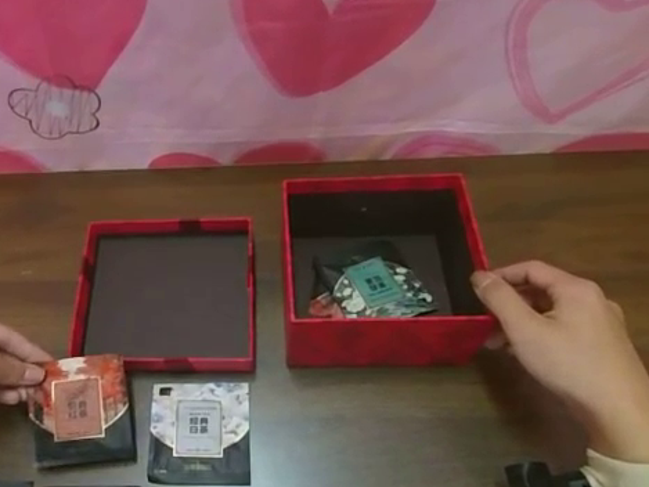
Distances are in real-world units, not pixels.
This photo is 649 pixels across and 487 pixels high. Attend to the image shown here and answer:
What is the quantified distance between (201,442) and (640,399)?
293 mm

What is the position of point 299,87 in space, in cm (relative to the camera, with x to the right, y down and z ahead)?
(-2.4, -15.5, 58.5)

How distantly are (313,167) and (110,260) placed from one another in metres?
0.233

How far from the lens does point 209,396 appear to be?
51.6 centimetres

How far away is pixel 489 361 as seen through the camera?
21.77 inches

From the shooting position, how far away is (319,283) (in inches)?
23.00

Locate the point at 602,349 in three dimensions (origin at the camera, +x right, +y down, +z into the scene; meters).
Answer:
(0.161, 0.071, 0.425)

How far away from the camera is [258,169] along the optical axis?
663 millimetres

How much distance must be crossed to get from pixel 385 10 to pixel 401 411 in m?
0.349

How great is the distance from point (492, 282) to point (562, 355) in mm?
75

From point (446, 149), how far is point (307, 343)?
0.985 ft

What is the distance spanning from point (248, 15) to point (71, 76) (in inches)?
6.64

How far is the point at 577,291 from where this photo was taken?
457 millimetres

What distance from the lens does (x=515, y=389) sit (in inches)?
21.31

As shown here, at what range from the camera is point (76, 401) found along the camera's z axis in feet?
1.545

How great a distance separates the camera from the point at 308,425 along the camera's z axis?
511 mm

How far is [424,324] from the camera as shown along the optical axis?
1.583 ft

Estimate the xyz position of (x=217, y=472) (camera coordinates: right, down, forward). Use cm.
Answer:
(-8.2, 19.4, 48.1)
